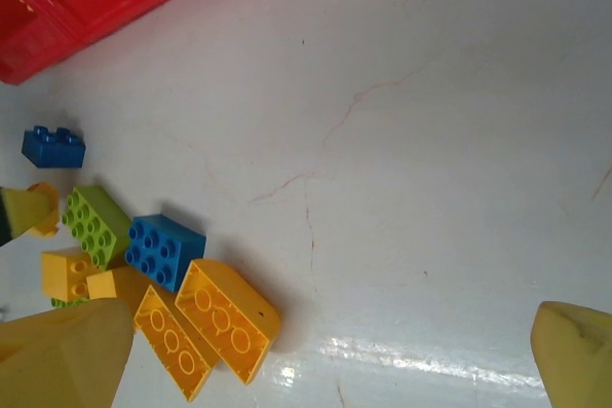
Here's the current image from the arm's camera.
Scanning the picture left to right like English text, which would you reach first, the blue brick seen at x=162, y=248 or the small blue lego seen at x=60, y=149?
the small blue lego

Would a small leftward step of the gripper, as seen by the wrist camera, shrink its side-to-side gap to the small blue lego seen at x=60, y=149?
yes

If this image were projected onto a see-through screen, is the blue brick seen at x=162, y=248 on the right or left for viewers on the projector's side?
left

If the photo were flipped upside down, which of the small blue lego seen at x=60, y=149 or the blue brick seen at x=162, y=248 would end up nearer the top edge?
the blue brick

